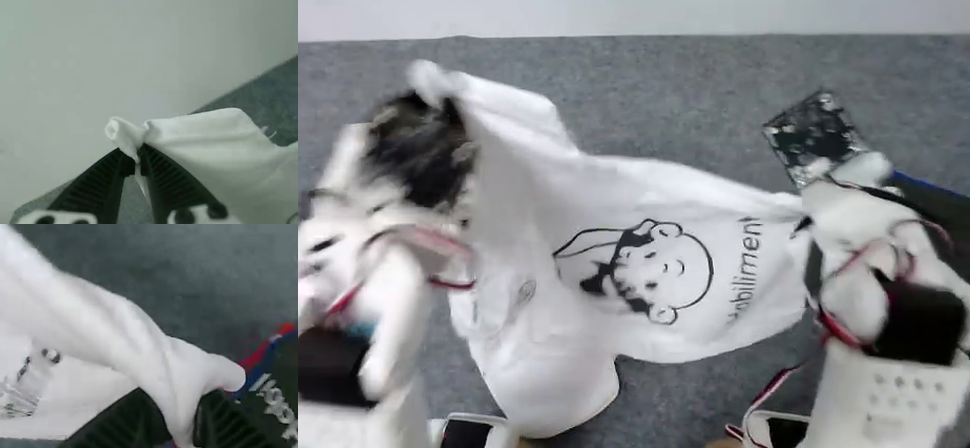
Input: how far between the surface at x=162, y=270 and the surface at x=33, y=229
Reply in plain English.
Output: That's roughly 4.0in.
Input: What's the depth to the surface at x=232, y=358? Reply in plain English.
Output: The surface at x=232, y=358 sits about 14.1in away.
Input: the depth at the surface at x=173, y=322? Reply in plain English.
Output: I'd estimate 13.7in.
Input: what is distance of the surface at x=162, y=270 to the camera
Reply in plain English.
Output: 13.9in from the camera.
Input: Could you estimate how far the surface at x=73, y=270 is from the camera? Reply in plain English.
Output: It's about 13.0in away.
